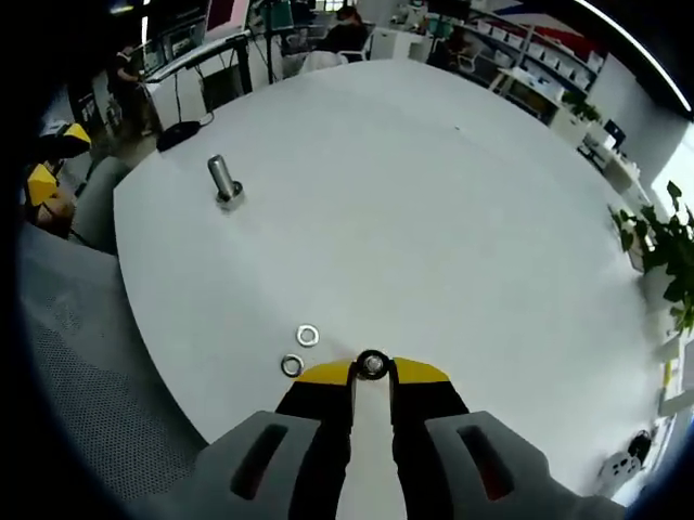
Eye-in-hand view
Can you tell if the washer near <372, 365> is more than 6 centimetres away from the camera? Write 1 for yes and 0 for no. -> 1
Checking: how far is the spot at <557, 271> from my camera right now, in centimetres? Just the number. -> 23.5
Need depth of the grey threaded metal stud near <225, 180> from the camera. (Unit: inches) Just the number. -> 8.2
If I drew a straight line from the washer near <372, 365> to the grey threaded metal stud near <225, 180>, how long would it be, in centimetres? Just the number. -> 23.1
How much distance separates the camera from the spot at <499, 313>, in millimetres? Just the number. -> 202
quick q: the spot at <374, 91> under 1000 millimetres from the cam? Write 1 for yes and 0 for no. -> 1
